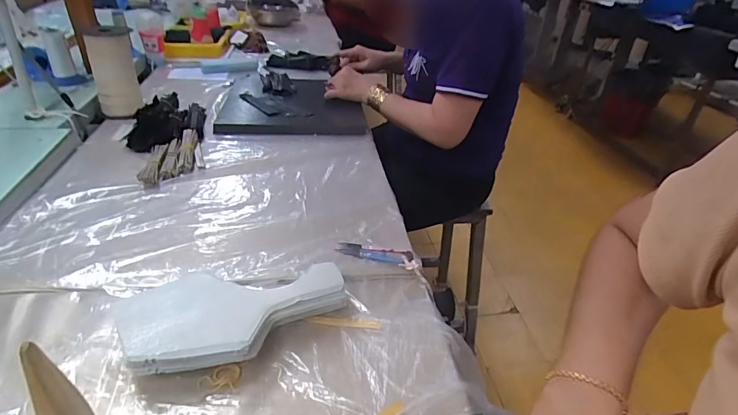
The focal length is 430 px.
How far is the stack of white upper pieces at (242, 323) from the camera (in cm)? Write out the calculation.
Opposite edges: (118, 335), (347, 298)
Actual size ≈ 22.9 cm
Size in the image = √((347 − 118)² + (335 − 298)²) = 232 px
Depth = focal length × actual size / size in the image = 430 × 22.9 / 232 = 42.4 cm
